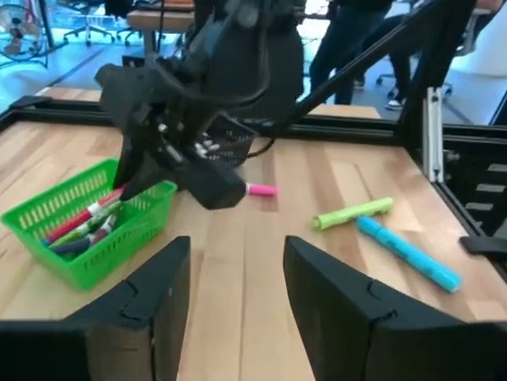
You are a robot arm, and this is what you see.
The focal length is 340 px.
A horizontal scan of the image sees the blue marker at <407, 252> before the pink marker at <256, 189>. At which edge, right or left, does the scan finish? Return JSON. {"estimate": "left"}
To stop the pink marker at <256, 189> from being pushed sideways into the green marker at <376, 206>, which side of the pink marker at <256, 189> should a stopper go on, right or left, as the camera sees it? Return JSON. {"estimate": "right"}
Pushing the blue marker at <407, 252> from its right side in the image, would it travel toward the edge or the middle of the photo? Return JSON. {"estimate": "the middle"}
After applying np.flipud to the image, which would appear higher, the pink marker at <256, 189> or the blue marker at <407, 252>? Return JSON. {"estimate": "the blue marker"}
